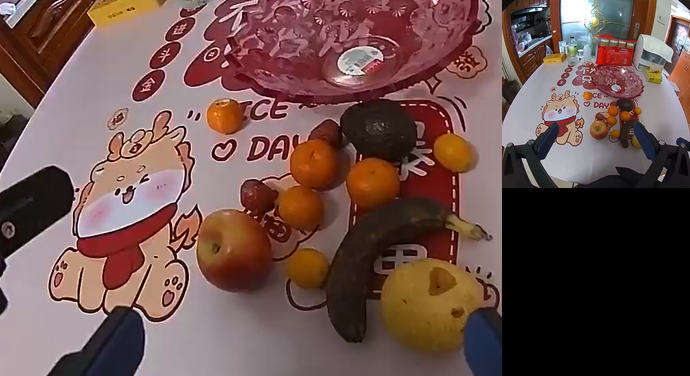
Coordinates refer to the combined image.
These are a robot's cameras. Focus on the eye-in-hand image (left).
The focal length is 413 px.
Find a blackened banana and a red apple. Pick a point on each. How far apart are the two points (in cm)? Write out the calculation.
Blackened banana: at (349, 271), depth ≈ 30.6 cm
Red apple: at (234, 251), depth ≈ 31.6 cm
Offset in the image plane ≈ 9.0 cm
Depth offset = 31.6 − 30.6 = 1.0 cm
Total distance = √(offset in the image plane² + depth offset²) = √(9.0² + 1.0²) = 9.1 cm
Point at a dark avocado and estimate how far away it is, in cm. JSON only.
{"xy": [377, 129], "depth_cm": 34.6}
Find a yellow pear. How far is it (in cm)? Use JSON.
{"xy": [428, 303], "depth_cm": 24.6}
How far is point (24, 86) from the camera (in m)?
1.252
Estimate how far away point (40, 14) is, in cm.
129.7
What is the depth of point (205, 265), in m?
0.327
